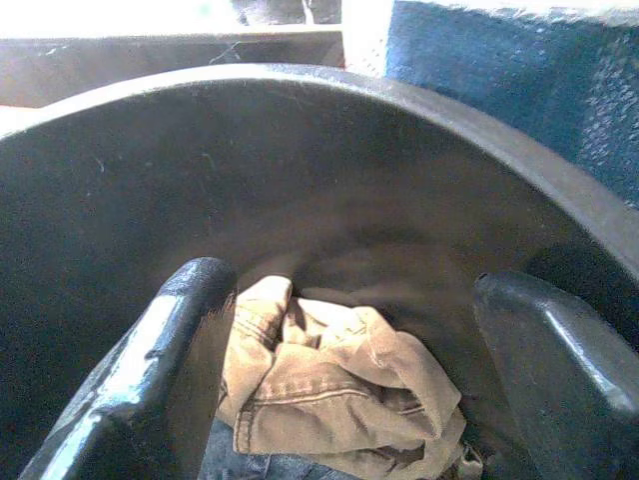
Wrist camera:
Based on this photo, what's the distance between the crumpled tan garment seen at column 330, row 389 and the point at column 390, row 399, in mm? around 30 mm
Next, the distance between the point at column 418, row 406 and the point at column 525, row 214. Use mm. around 133 mm
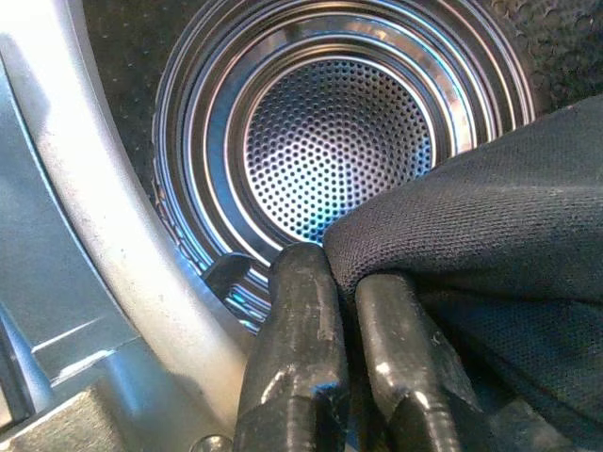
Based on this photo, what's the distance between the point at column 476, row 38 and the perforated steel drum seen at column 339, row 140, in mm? around 245 mm
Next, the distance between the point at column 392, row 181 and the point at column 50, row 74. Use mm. around 573 mm
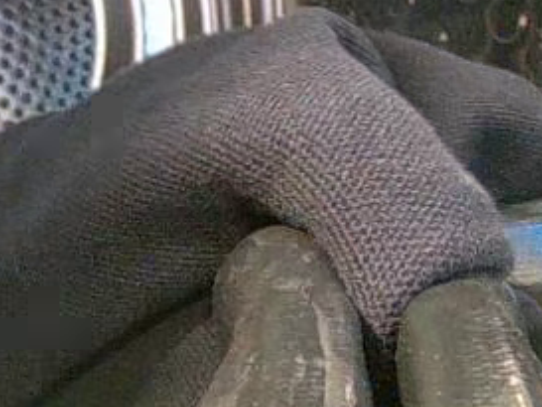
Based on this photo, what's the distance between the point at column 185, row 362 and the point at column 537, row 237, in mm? around 53 mm
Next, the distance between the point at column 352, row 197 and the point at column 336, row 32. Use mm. around 34 mm
